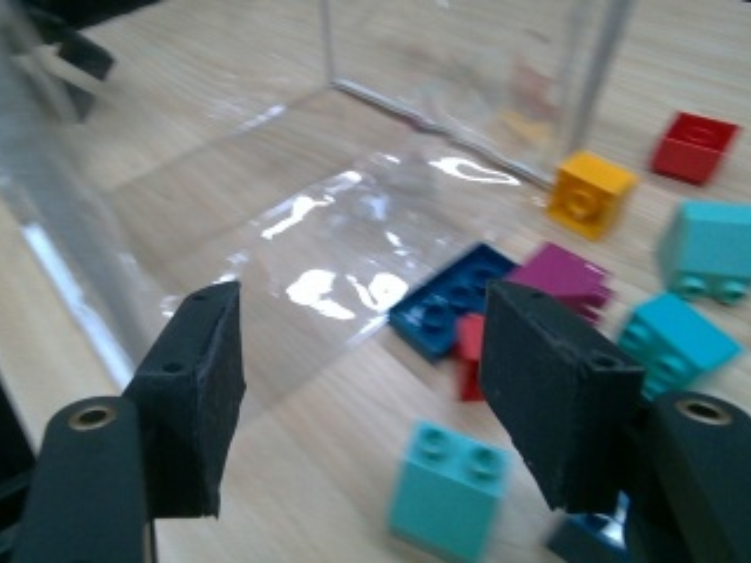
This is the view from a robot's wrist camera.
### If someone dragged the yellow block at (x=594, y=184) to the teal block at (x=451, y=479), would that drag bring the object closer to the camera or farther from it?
closer

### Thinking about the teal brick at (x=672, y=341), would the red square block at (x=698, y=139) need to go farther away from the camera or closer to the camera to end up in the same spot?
closer

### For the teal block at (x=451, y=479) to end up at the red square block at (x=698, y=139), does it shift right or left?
right

